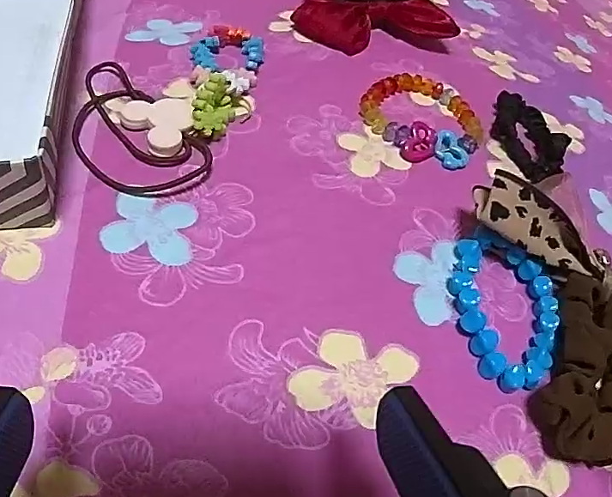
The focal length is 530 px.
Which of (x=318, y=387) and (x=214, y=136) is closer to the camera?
(x=318, y=387)

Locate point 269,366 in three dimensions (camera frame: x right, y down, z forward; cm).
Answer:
(-1.1, 3.8, 16.9)

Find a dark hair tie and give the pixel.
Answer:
(170, 114)

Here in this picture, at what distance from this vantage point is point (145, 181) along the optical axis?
0.681 ft

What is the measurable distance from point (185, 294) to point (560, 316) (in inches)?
5.87

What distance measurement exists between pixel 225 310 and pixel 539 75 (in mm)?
309

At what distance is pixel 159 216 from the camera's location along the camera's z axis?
7.78 inches

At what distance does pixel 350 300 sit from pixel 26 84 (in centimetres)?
19.0

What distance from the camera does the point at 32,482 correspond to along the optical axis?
12.7 centimetres

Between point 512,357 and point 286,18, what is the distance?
246 mm

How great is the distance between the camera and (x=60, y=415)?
5.59 inches

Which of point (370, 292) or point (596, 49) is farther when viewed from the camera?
point (596, 49)

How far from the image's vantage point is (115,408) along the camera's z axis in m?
0.148

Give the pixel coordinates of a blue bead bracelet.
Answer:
(502,307)

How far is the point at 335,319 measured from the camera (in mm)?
186

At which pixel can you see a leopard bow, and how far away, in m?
[537, 221], 0.206 m

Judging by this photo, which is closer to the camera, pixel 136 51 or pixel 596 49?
pixel 136 51

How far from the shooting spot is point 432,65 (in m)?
0.319

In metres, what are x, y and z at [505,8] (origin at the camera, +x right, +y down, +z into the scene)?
(0.194, -0.219, 0.432)

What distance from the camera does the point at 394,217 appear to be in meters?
0.224
